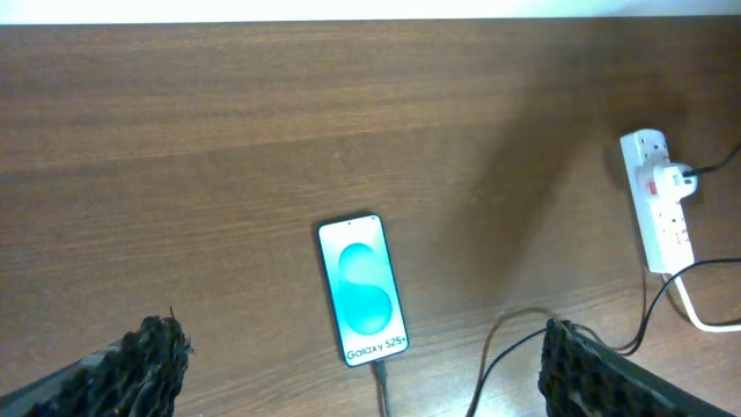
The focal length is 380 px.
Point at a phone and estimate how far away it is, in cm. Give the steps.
Position in the image: (368, 317)
Endpoints: (347, 219), (377, 358)
Size in pixels = sqrt((377 - 347)^2 + (358 - 219)^2) = 142 px
Physical size: about 15.8 cm
Distance = focal length * physical size / size in pixels = 380 * 15.8 / 142 = 42.3 cm
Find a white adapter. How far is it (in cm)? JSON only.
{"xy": [662, 185], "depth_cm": 49.8}
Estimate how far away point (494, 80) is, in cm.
51.6
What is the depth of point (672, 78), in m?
0.611
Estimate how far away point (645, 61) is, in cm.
60.0
